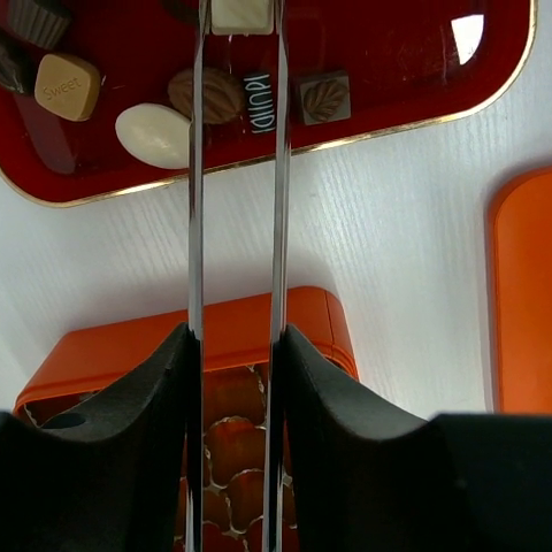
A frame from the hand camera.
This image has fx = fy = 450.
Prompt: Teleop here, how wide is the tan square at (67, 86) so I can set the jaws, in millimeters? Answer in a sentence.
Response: The true width of the tan square at (67, 86) is 27 mm.

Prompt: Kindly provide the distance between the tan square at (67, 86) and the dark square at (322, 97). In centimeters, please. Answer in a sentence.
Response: The Euclidean distance from the tan square at (67, 86) to the dark square at (322, 97) measures 11.3 cm.

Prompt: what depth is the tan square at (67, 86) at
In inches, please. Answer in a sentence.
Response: Along the camera's viewing axis, the tan square at (67, 86) is 7.9 in out.

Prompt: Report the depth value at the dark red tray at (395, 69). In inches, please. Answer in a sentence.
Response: The dark red tray at (395, 69) is at a depth of 7.7 in.

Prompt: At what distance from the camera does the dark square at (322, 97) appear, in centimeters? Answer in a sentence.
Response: In this image, the depth of the dark square at (322, 97) is roughly 19.2 cm.

